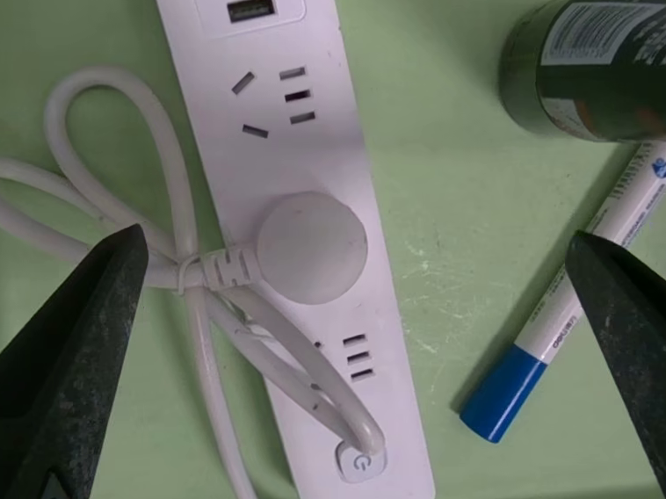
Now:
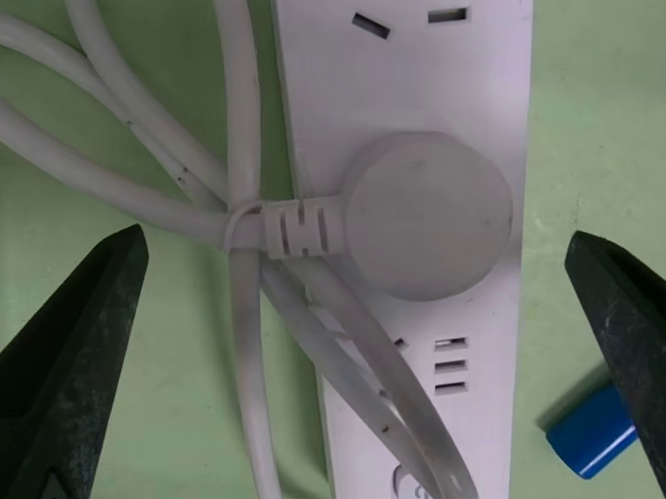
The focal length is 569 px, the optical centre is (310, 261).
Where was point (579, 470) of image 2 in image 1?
[488, 436]
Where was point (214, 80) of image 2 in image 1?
[159, 181]
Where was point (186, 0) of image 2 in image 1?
[132, 131]
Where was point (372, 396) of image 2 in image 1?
[304, 386]
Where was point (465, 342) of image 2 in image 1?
[364, 337]
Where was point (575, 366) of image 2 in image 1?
[468, 356]
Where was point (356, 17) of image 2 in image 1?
[244, 127]
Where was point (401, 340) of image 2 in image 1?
[319, 342]
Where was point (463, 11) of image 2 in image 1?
[312, 114]
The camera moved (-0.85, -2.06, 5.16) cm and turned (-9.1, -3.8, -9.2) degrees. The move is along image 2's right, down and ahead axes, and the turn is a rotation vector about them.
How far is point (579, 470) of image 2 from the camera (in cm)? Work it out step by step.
In image 1: (488, 436)
Lens distortion: small
With the camera's turn undone = (488, 436) rotated by (9.1, 3.8, 9.2) degrees = (499, 372)
Parallax in y = 372 - 470 = -98 px
Pixels from centre = 372 - 261 = 111 px
Depth = (focal length * move down - pixels from centre * move ahead) / parallax = (569 * (-2.06) - 111 * 5.16) / (-98) = (-1172.14 - 572.76) / (-98) = -1744.9 / (-98) = 17.8 cm
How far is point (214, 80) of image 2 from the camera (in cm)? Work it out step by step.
In image 1: (159, 181)
Lens distortion: small
With the camera's turn undone = (159, 181) rotated by (9.1, 3.8, 9.2) degrees = (216, 67)
Parallax in y = 67 - 80 = -13 px
Pixels from centre = 67 - 261 = -194 px
Depth = (focal length * move down - pixels from centre * move ahead) / parallax = (569 * (-2.06) - (-194) * 5.16) / (-13) = (-1172.14 - (-1001.04)) / (-13) = -171.1 / (-13) = 13.2 cm
